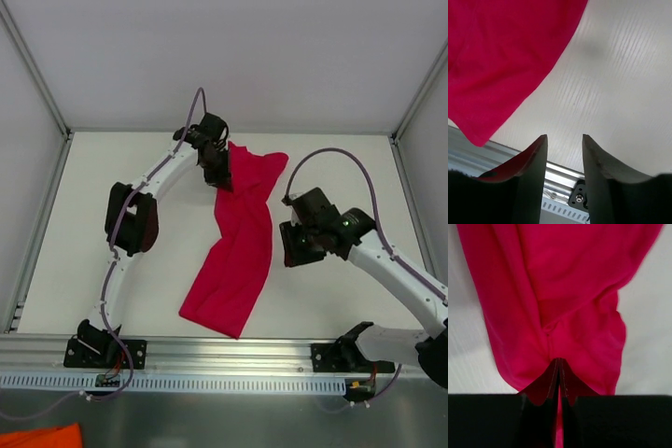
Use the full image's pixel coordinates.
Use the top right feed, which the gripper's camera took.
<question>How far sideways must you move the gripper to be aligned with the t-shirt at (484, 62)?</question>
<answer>Left: 113 mm.</answer>
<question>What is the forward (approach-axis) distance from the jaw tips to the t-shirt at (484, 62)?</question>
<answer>143 mm.</answer>
